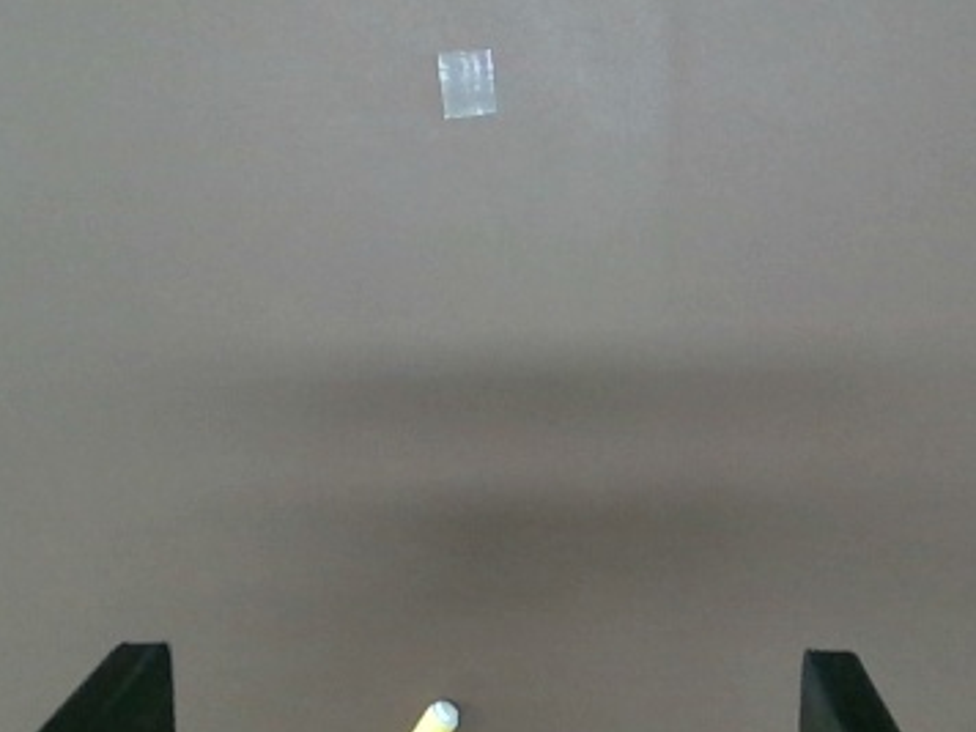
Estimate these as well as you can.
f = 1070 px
is the yellow pen at column 434, row 725 more right than the gripper fingers
[A] No [B] Yes
=> A
The yellow pen at column 434, row 725 — depth?
[A] 932 mm [B] 502 mm [C] 270 mm [D] 146 mm
=> B
